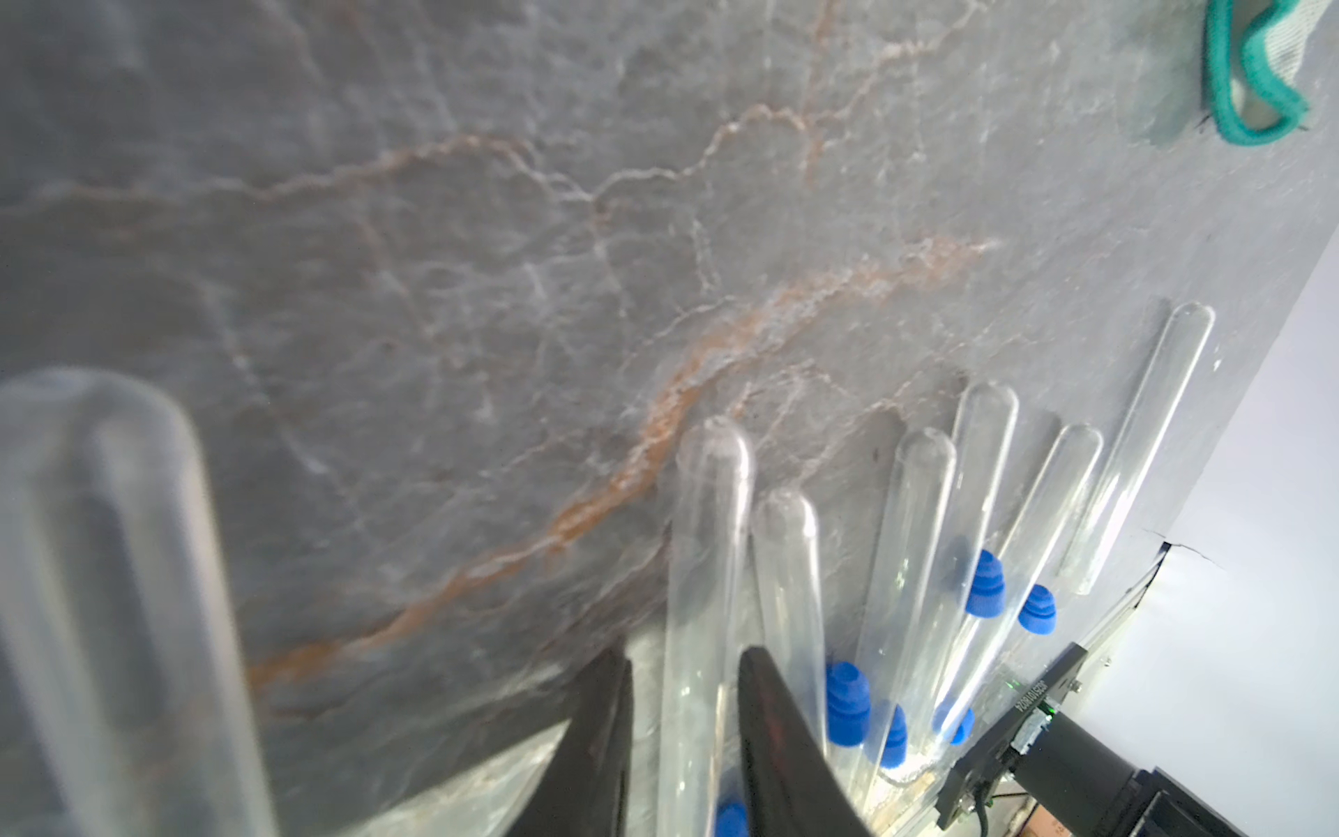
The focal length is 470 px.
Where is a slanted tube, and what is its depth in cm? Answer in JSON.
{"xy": [713, 495], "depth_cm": 8.9}
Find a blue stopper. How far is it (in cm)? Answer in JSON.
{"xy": [848, 687], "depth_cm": 13.5}
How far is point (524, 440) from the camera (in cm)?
6.7
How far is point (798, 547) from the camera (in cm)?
10.5
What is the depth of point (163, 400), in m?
0.046
